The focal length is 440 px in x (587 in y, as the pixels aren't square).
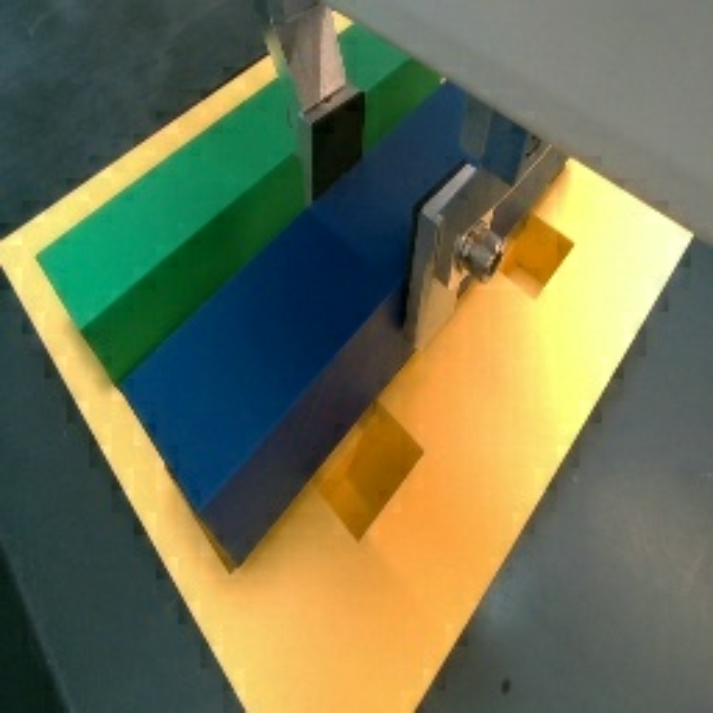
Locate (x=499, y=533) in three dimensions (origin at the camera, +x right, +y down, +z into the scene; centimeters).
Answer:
(4.8, 4.1, 13.6)

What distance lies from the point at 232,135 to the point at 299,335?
105 millimetres

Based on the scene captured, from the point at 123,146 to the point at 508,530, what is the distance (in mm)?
307

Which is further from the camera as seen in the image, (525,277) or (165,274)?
(525,277)

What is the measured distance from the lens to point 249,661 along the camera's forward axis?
0.123 metres

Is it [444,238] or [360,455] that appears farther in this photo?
[360,455]

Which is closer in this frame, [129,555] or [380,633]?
[380,633]

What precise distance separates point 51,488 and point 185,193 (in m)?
0.128

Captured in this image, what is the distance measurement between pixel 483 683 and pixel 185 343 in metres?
0.144

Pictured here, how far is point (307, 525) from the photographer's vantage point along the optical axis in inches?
5.52

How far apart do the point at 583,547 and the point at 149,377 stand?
17.8cm

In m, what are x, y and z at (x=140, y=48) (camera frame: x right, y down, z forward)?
(-0.146, -0.165, 0.305)

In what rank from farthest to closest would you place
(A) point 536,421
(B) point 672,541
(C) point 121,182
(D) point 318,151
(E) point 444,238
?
1. (C) point 121,182
2. (B) point 672,541
3. (A) point 536,421
4. (D) point 318,151
5. (E) point 444,238

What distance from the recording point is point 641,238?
18.7 cm

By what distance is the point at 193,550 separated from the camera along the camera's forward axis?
13.9 cm

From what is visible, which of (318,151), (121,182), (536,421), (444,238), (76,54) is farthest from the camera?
(76,54)

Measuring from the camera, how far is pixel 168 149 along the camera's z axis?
0.748ft

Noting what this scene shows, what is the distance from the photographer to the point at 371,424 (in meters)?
0.166

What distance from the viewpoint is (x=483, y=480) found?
0.472 ft

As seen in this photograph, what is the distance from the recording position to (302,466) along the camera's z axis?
123mm

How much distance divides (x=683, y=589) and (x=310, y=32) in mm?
210

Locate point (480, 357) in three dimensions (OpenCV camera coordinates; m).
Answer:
(0.050, -0.001, 0.165)

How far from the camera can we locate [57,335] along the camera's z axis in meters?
0.178
